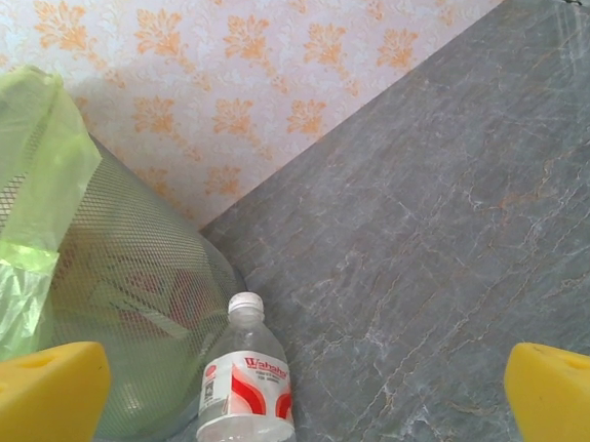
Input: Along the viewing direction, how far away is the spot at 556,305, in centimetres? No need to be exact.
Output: 25 cm
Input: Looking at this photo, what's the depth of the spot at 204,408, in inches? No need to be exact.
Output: 12 in
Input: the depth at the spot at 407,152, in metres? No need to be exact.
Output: 0.42 m
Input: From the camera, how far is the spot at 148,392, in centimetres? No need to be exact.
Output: 34 cm
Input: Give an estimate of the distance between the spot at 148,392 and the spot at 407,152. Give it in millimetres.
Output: 337 mm
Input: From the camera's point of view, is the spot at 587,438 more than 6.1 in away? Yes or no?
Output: no
